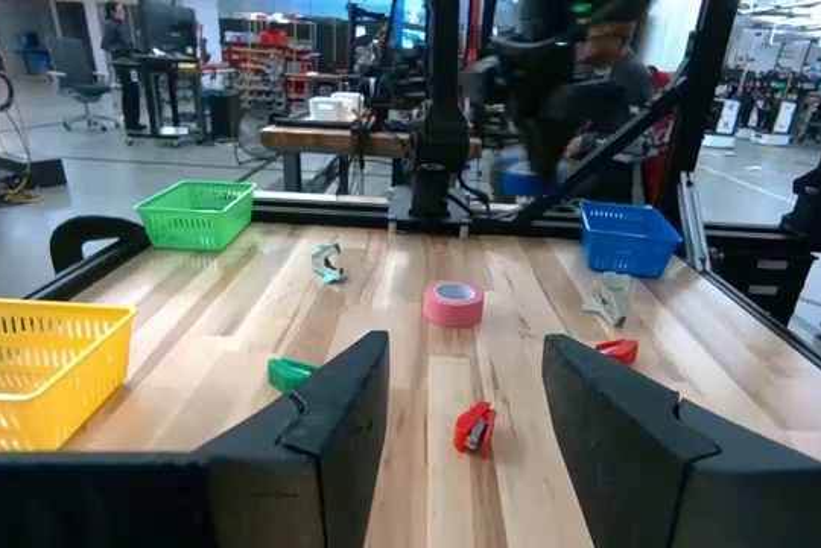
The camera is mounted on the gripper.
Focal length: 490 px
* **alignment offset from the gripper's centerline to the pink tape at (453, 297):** right by 0.018 m; down by 0.137 m
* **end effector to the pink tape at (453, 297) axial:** 0.377 m
